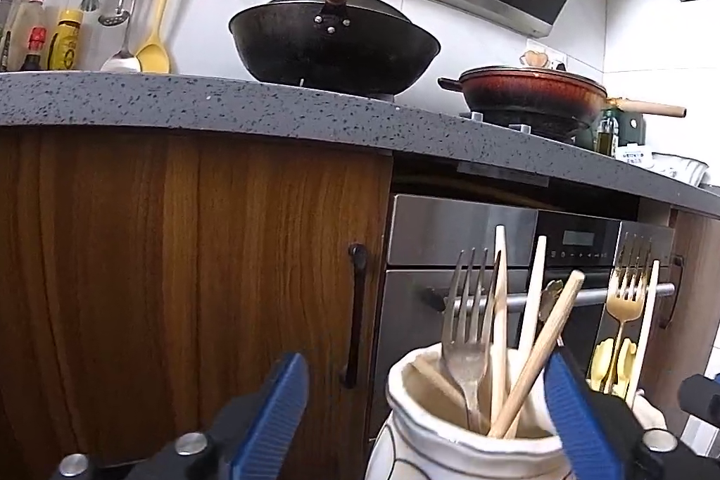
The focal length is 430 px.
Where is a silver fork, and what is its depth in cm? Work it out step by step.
Pixel: (467, 326)
Edge pixels: (441, 337), (488, 341)
Span in pixels = √((488 − 441)² + (341 − 337)²) = 47 px
Physical span ≈ 2.2 cm
Depth = focal length × physical span / span in pixels = 430 × 2.2 / 47 = 20.1 cm
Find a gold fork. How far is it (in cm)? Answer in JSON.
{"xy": [628, 281], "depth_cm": 28.1}
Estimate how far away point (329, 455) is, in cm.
45.7
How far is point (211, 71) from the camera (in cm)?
78.2
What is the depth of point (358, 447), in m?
0.475
